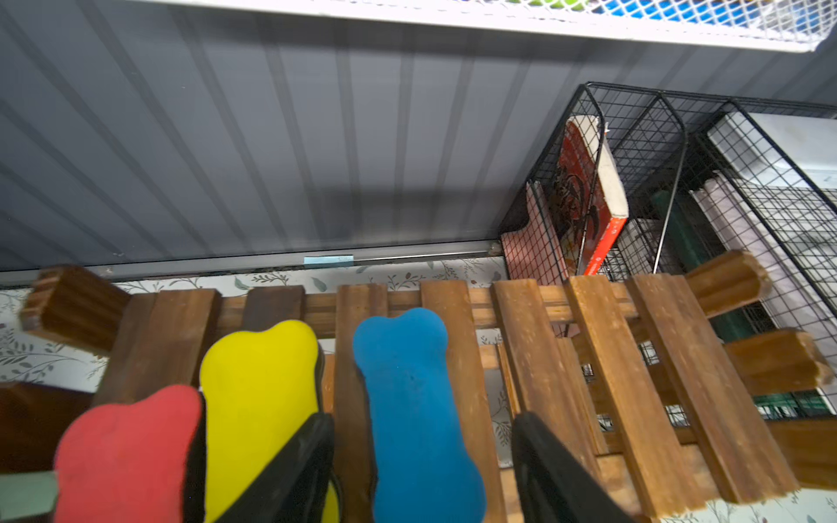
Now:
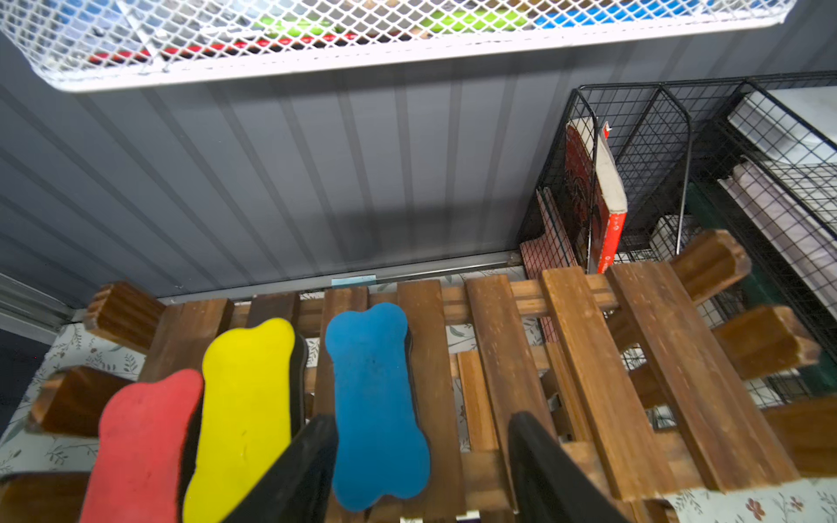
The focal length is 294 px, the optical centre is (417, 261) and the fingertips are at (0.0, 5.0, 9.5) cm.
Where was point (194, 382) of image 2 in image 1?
[190, 401]
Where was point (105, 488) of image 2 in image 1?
out of view
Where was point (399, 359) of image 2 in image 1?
[442, 375]
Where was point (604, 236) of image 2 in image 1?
[600, 238]
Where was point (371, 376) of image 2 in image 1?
[411, 395]
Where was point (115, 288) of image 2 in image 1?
[65, 274]
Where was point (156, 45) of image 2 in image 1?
out of view
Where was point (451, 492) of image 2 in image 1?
[497, 517]
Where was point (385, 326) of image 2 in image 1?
[422, 336]
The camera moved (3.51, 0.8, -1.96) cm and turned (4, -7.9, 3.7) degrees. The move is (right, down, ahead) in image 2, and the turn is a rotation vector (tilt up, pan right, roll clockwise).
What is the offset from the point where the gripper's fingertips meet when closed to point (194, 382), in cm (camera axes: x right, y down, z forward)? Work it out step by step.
In image 1: (190, 401)
Lens distortion: small
With the camera's turn undone = (190, 401) rotated by (-4, 7.9, -3.7) degrees = (251, 426)
Shift in x = 251 - 194 = 57 px
Pixels from centre = 251 - 417 = -166 px
Depth = (focal length × move right - pixels from centre × move ahead) / shift = (294 × 3.51 - (-166) × (-1.96)) / 57 = (1031.94 - 325.36) / 57 = 706.58 / 57 = 12.4 cm
Right of the camera ≈ -9.5 cm
Down from the camera ≈ 4.8 cm
From the fingertips = (right, down, depth) - fingertips = (-9.5, 4.8, 12.4) - (0.0, 5.0, 9.5) = (-9.5, -0.2, 2.9) cm
Between the fingers? no
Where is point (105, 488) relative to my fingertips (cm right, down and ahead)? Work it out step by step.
In image 1: out of view, so can't triangulate
Estimated depth ≈ 10.4 cm
Right of the camera ≈ -11.1 cm
Down from the camera ≈ 7.6 cm
From the fingertips = (right, down, depth) - fingertips = (-11.1, 7.6, 10.4) - (0.0, 5.0, 9.5) = (-11.1, 2.6, 0.9) cm
Between the fingers? no
